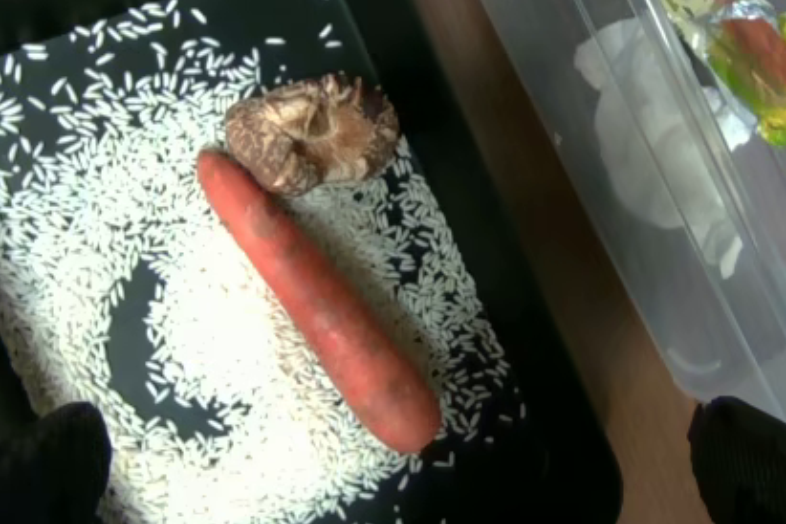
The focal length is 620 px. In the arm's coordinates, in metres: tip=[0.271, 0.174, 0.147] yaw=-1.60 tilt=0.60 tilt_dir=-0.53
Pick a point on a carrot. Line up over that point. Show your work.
Carrot: pixel (322, 310)
Spot straight below the gripper: (273, 323)
Offset right in the image ≈ 0.015 m
Offset up in the image ≈ 0.006 m
Image right, in the arm's axes = (cos(yaw), sin(yaw)) = (cos(-1.60), sin(-1.60)) = (-0.029, -1.000)
Image up, in the arm's axes = (-sin(yaw), cos(yaw)) = (1.000, -0.029)
Move = offset right × image right + offset up × image up = 0.015 × (-0.029, -1.000) + 0.006 × (1.000, -0.029) = (0.006, -0.015) m
Goal = tip + move = (0.271, 0.174) + (0.006, -0.015) = (0.277, 0.159) m
Length of the move = √(0.006² + (-0.015)²) = 0.016 m
Lined up already (within 0.02 m)? 0.016 < 0.02, so yes
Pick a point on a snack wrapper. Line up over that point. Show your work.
Snack wrapper: pixel (762, 52)
Spot straight below the gripper: (273, 323)
Offset right in the image ≈ 0.175 m
Offset up in the image ≈ 0.106 m
Image right, in the arm's axes = (cos(yaw), sin(yaw)) = (cos(-1.60), sin(-1.60)) = (-0.029, -1.000)
Image up, in the arm's axes = (-sin(yaw), cos(yaw)) = (1.000, -0.029)
Move = offset right × image right + offset up × image up = 0.175 × (-0.029, -1.000) + 0.106 × (1.000, -0.029) = (0.101, -0.178) m
Goal = tip + move = (0.271, 0.174) + (0.101, -0.178) = (0.372, -0.004) m
Length of the move = √(0.101² + (-0.178)²) = 0.205 m
Lined up already (within 0.02 m)? 0.205 ≥ 0.02, so no
